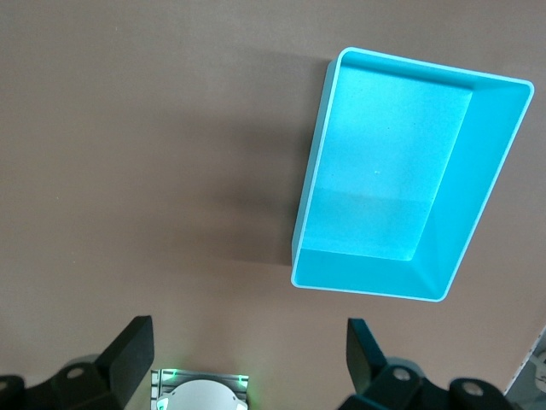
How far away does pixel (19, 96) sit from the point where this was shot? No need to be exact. 46 cm.
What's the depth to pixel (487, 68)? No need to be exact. 47 cm.
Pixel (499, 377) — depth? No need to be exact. 72 cm.
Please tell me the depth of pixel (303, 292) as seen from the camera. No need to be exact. 60 cm.
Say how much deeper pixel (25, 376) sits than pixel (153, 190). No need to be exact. 13 cm.
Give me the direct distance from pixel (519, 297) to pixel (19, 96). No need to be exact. 91 cm.
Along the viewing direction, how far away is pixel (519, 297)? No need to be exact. 63 cm.
